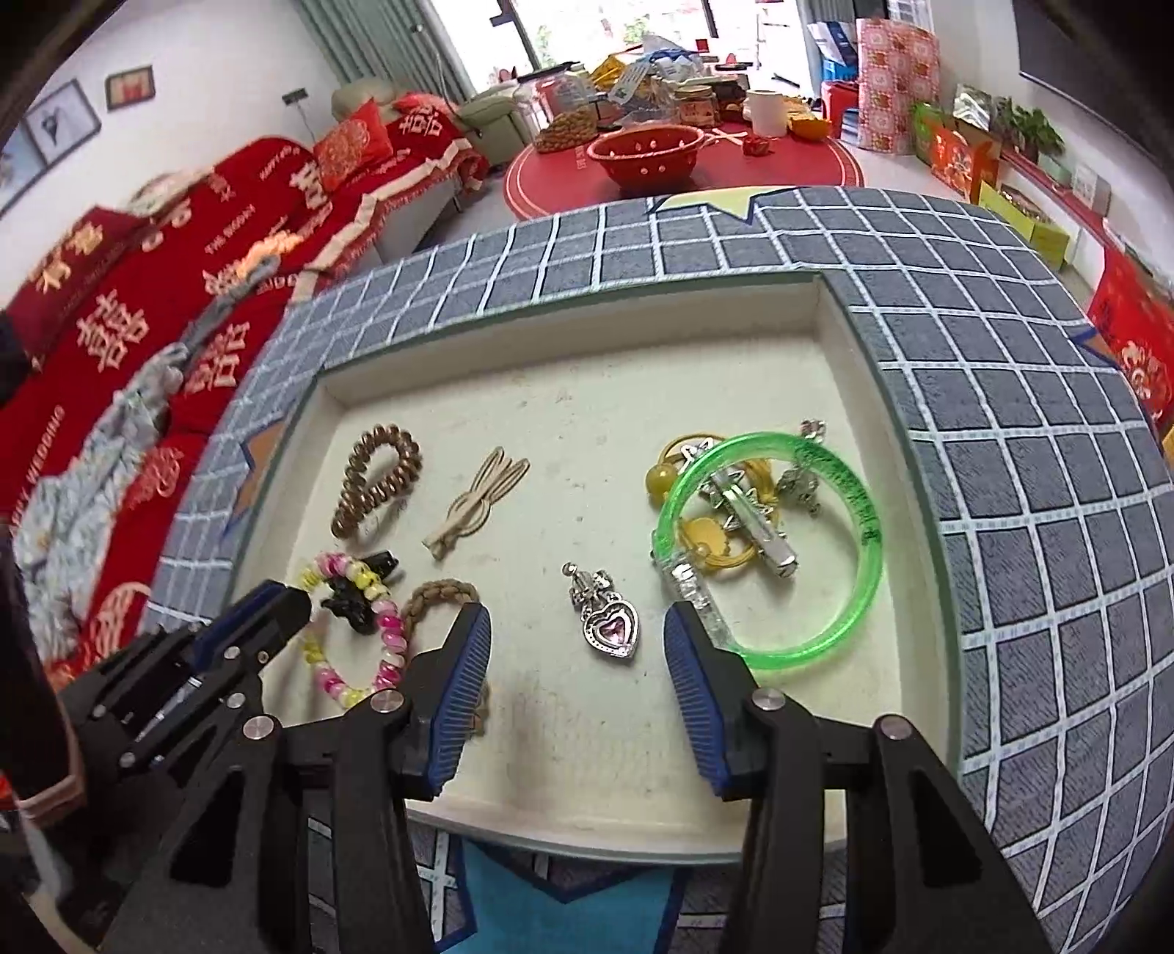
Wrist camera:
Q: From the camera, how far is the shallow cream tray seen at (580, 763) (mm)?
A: ~129 mm
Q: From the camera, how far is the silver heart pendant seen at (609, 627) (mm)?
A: ~145 mm
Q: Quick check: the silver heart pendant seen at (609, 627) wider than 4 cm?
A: no
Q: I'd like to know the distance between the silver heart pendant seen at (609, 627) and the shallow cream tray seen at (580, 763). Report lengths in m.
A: ~0.047 m
